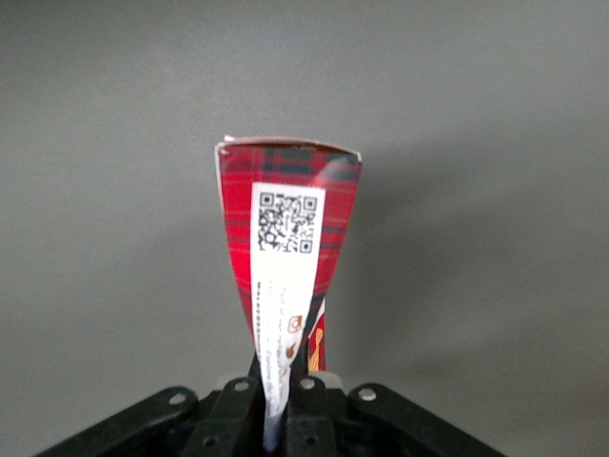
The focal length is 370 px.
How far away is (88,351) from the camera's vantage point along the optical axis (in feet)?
1.229

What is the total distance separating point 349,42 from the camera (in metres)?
0.304

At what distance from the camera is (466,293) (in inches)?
14.07

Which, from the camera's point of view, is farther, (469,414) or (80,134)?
(469,414)

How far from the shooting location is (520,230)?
13.46 inches

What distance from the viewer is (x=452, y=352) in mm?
373

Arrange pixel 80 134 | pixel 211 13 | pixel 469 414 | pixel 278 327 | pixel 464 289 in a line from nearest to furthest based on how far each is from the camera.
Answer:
pixel 278 327, pixel 211 13, pixel 80 134, pixel 464 289, pixel 469 414

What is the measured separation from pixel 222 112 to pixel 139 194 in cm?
10.6

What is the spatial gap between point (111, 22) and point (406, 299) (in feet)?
1.164

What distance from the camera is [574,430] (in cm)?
39.6

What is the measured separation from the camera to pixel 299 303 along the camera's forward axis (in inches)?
4.22

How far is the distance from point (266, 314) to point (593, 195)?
35.9 centimetres

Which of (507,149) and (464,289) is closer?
(507,149)

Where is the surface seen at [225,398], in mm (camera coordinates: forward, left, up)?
(109, 24, -49)

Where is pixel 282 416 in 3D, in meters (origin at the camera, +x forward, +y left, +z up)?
(0.112, 0.008, -0.056)

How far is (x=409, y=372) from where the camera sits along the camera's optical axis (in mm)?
379

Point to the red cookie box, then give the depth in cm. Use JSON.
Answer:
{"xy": [285, 248], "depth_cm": 10.5}

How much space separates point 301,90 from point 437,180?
0.470 feet
